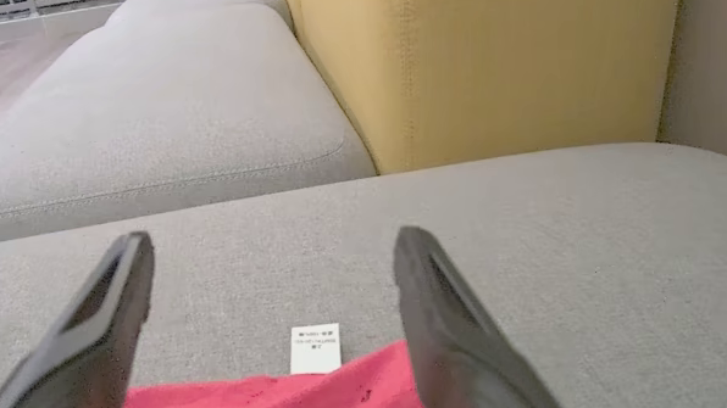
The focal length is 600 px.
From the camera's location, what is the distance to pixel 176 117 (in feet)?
2.459

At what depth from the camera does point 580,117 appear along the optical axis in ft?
2.261

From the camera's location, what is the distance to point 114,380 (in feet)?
0.271

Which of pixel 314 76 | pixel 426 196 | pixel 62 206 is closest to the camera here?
pixel 426 196

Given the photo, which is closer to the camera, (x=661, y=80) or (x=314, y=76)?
(x=661, y=80)

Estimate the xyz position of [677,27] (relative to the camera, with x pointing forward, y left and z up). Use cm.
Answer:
(67.1, -31.9, 18.2)

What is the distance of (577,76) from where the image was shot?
665 millimetres

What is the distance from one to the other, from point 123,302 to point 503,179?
449 millimetres

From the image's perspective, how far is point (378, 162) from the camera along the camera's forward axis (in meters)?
0.741

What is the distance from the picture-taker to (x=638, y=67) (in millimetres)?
673

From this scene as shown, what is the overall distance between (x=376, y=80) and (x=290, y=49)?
450 mm

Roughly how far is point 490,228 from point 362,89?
0.362 metres

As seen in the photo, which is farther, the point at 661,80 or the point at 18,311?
the point at 661,80

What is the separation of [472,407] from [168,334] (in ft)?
0.954

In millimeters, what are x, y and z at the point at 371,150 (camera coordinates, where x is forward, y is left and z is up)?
(758, -8, 66)

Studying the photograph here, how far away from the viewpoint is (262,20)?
1.353 metres

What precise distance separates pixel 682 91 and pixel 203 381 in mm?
604

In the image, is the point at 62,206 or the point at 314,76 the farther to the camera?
the point at 314,76

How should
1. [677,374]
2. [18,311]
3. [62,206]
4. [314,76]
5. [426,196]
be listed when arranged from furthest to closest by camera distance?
[314,76] > [62,206] > [426,196] > [18,311] > [677,374]

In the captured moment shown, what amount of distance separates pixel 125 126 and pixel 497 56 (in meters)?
0.447

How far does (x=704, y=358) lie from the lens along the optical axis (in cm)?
31.8

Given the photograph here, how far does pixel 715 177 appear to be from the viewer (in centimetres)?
50.5

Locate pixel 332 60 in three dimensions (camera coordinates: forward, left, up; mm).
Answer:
(940, 49, 224)
